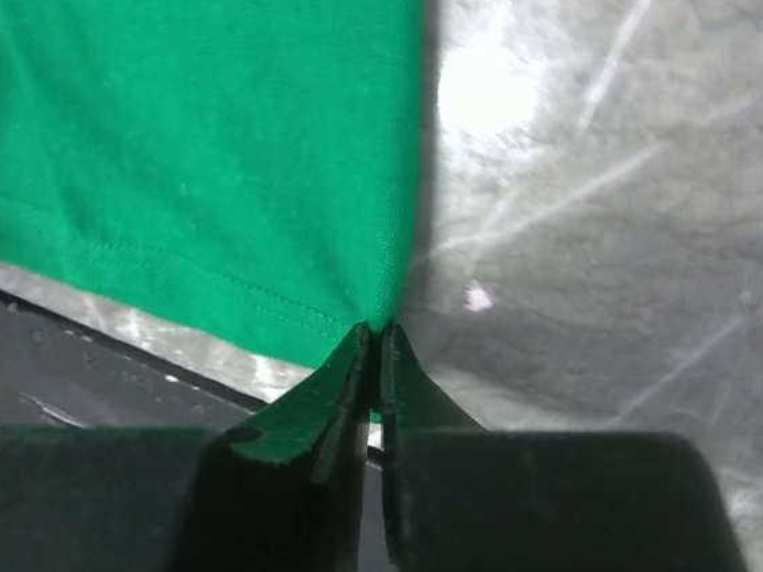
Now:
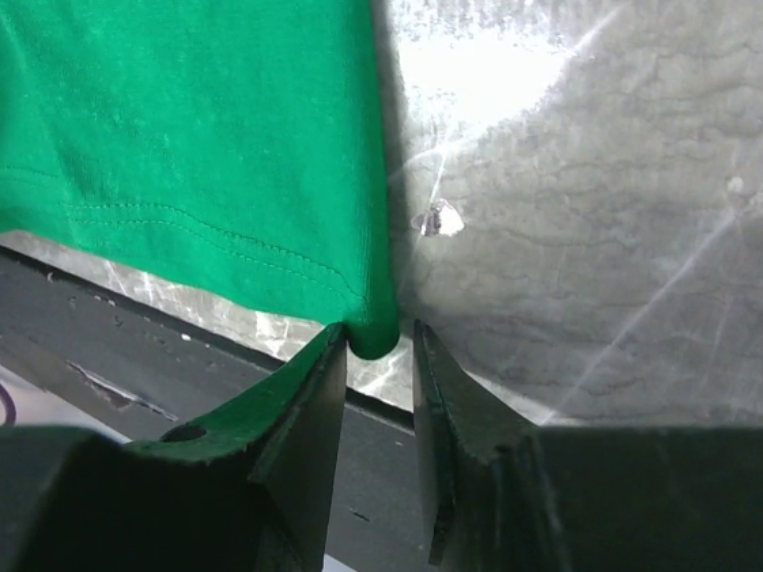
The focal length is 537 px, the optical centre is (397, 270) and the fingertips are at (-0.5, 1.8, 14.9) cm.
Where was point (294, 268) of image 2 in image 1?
[313, 324]
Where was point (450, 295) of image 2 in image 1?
[469, 363]
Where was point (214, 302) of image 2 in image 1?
[210, 348]
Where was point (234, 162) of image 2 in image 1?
[257, 220]
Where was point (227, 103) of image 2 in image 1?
[258, 165]
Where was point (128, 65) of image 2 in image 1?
[149, 116]
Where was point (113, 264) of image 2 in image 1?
[98, 301]
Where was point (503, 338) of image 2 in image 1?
[516, 403]
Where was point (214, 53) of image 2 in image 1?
[250, 117]
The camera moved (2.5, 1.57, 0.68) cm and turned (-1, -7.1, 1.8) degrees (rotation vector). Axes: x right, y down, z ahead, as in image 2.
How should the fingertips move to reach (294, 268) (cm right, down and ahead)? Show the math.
Same point in image 1: (313, 324)
Lens distortion: small
Without the rotation = (313, 324) rotated by (1, 7.1, -1.8) degrees = (382, 316)
Parallax in x = 382 - 294 = 88 px
Pixels from centre = 382 - 397 = -15 px
Depth = (focal length * move right - pixels from centre * move ahead) / parallax = (537 * 2.5 - (-15) * 0.68) / 88 = (1342.5 - (-10.2)) / 88 = 1352.7 / 88 = 15.4 cm
Right of the camera = (x - centre x) * depth / focal length = (294 - 397) * 15.4 / 537 = -3.0 cm
Down from the camera = (y - centre y) * depth / focal length = (268 - 270) * 15.4 / 537 = -0.1 cm
Offset = (right, down, depth) - fingertips = (-3.0, -0.1, 15.4) - (-0.5, 1.8, 14.9) = (-2.5, -1.9, 0.5) cm
Between the fingers? no
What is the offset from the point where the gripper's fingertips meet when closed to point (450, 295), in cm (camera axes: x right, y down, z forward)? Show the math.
Same point in image 1: (469, 363)
Lens distortion: small
Without the rotation = (469, 363) rotated by (1, 7.1, -1.8) degrees = (541, 352)
Parallax in x = 541 - 450 = 91 px
Pixels from centre = 541 - 397 = 144 px
Depth = (focal length * move right - pixels from centre * move ahead) / parallax = (537 * 2.5 - 144 * 0.68) / 91 = (1342.5 - 97.92) / 91 = 1244.58 / 91 = 13.7 cm
Right of the camera = (x - centre x) * depth / focal length = (450 - 397) * 13.7 / 537 = 1.4 cm
Down from the camera = (y - centre y) * depth / focal length = (295 - 270) * 13.7 / 537 = 0.6 cm
Offset = (right, down, depth) - fingertips = (1.4, 0.6, 13.7) - (-0.5, 1.8, 14.9) = (1.9, -1.2, -1.2) cm
Between the fingers? maybe
